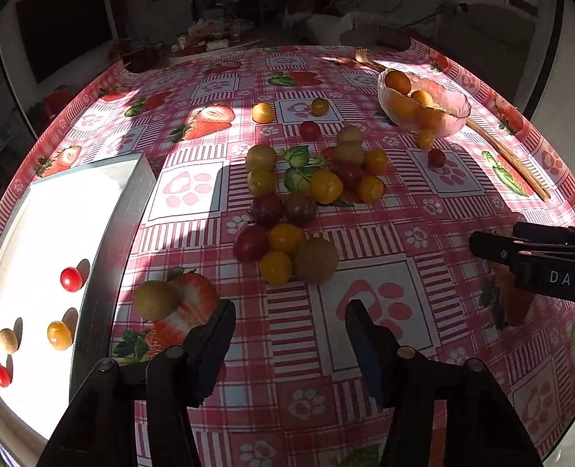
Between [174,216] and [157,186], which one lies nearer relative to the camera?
[174,216]

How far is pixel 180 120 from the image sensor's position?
274mm

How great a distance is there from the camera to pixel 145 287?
4.89 inches

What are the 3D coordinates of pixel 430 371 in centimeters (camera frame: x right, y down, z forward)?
(4.8, 4.5, 6.2)

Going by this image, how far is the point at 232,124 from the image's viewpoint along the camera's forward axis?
256mm

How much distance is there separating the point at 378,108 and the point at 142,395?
1.163 ft

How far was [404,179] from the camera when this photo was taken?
199mm

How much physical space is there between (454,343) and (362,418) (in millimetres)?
74

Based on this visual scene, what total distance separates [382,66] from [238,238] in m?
0.474

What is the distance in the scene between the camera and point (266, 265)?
138mm

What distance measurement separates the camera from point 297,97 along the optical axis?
293mm

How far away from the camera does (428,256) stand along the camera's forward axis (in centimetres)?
15.5

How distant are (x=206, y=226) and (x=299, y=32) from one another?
10.401 feet

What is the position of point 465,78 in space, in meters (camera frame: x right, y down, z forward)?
(0.359, -0.321, 0.328)

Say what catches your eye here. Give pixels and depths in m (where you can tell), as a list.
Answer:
- brown fruit (156,300): 0.122 m
- glass bowl (457,106)
- white tray (67,215)
- fork (361,54): 0.409 m

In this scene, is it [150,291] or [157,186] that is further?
[157,186]

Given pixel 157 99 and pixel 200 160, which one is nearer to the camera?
pixel 200 160

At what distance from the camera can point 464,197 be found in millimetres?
188
